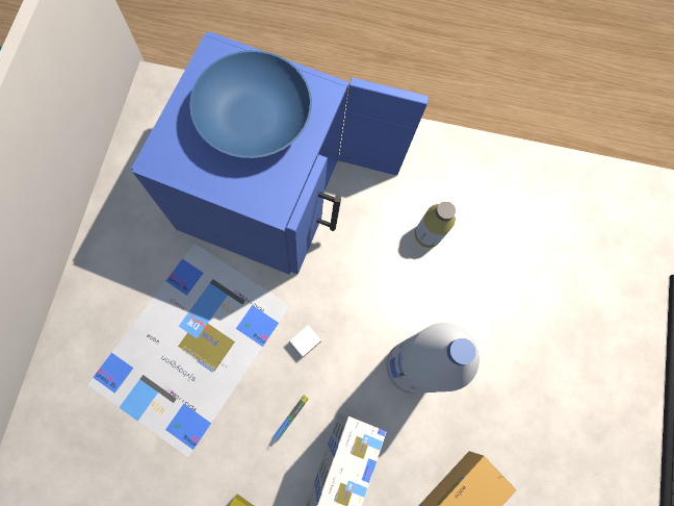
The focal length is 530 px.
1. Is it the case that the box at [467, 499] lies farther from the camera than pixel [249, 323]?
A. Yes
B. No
B. No
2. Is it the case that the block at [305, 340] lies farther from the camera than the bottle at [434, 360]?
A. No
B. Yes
B. Yes
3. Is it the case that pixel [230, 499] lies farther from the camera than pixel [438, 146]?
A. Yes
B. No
B. No
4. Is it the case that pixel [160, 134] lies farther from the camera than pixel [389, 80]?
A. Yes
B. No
B. No
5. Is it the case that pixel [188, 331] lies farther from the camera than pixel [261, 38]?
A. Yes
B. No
B. No
